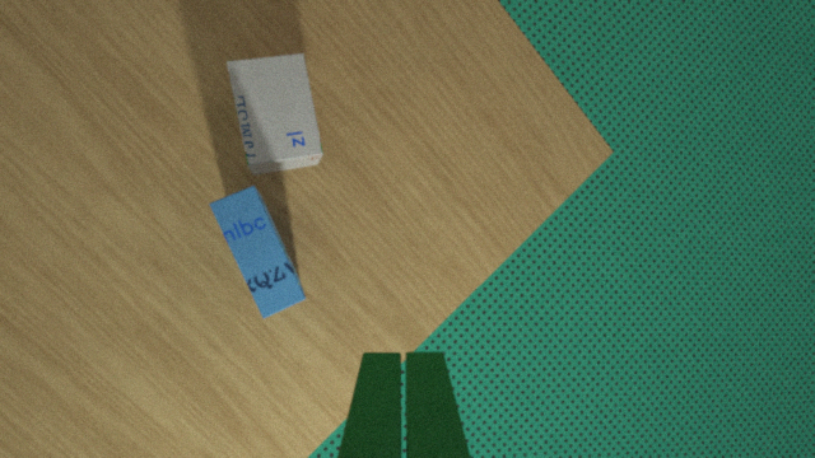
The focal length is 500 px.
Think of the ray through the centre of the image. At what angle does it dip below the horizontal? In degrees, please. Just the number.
76
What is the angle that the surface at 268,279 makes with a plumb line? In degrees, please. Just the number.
90
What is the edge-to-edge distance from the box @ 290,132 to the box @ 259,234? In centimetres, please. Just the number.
2
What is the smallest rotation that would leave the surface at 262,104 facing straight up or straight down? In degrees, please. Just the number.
0
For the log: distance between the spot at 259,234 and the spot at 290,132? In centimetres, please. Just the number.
9
